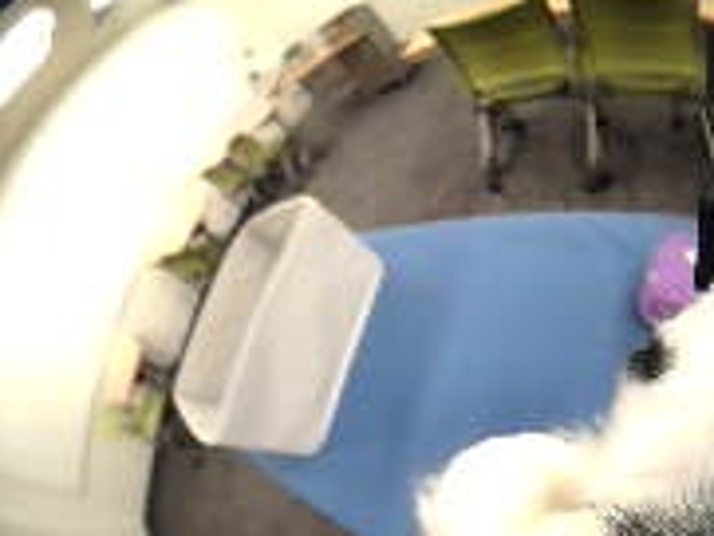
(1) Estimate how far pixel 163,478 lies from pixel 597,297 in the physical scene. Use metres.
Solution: It's about 3.186 m.
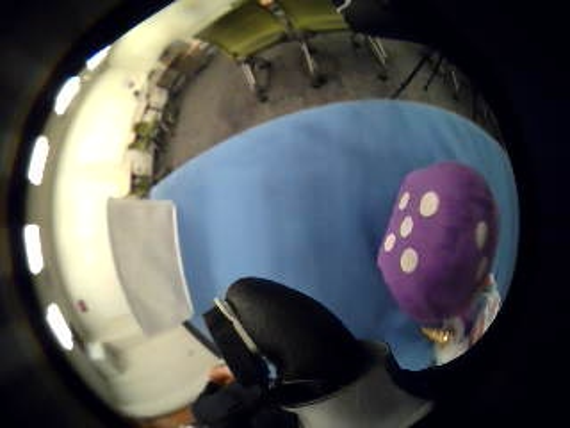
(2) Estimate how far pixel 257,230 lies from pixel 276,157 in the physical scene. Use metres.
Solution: It's about 0.090 m.
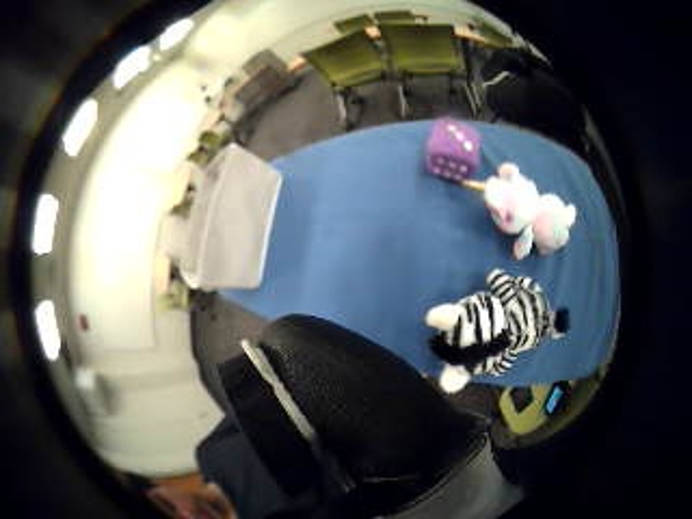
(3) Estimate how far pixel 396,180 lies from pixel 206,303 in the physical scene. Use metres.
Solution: It's about 2.691 m.
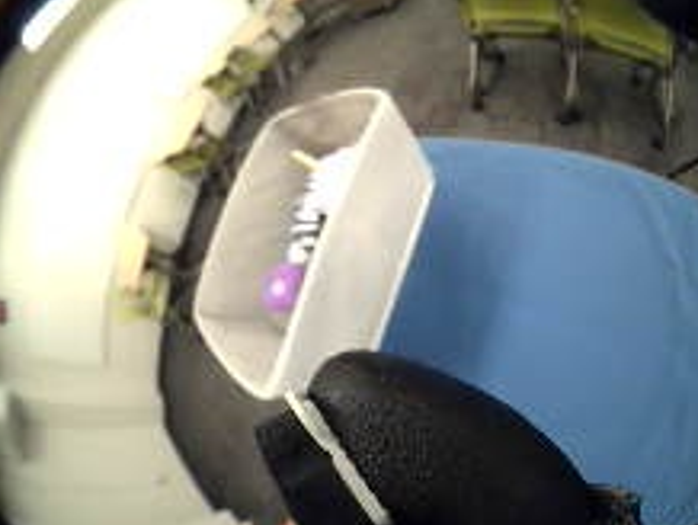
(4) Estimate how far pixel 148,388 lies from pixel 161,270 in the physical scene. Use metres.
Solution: It's about 1.723 m.
